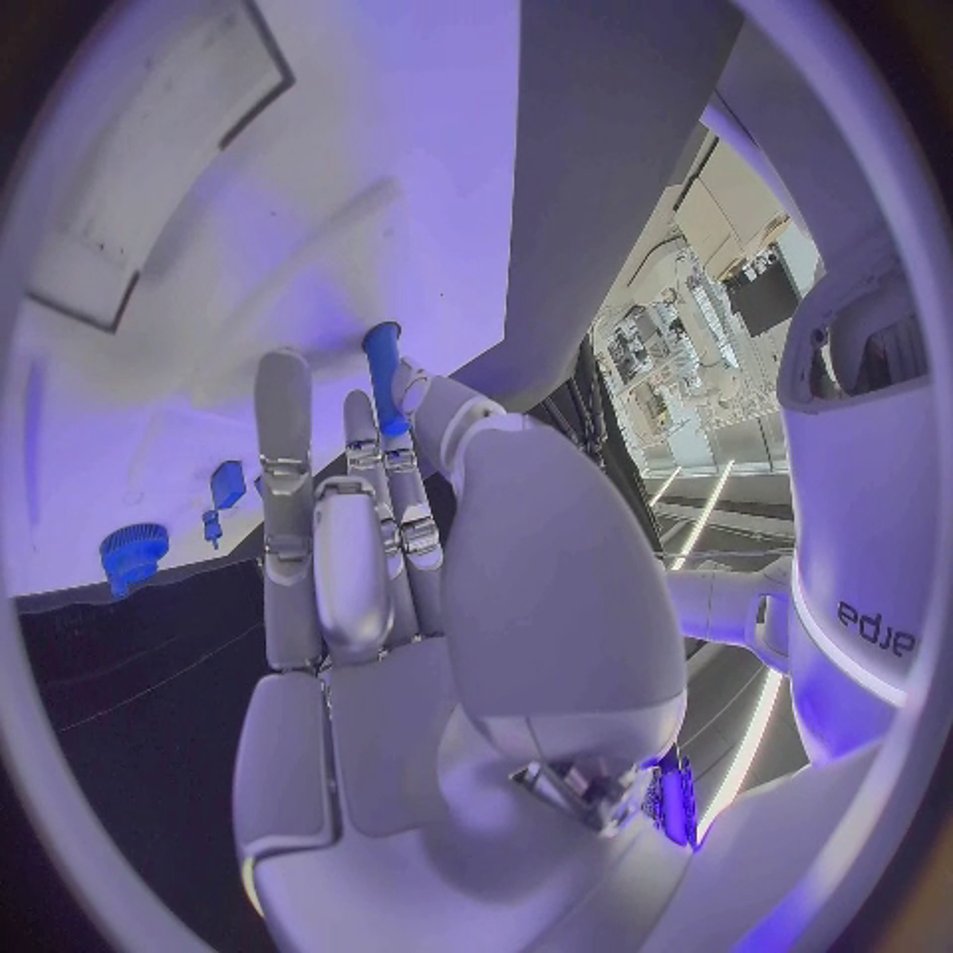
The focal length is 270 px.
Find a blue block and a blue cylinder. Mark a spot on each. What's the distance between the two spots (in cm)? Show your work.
Blue block: pixel (227, 481), depth ≈ 11.8 cm
Blue cylinder: pixel (382, 352), depth ≈ 11.5 cm
Offset across the image ≈ 11.1 cm
Depth offset = 11.8 - 11.5 = 0.3 cm
Total distance = √(offset across the image² + depth offset²) = √(11.1² + 0.3²) = 11.1 cm
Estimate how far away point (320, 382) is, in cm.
12.6
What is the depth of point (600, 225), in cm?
13.8
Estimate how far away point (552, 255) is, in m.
0.148
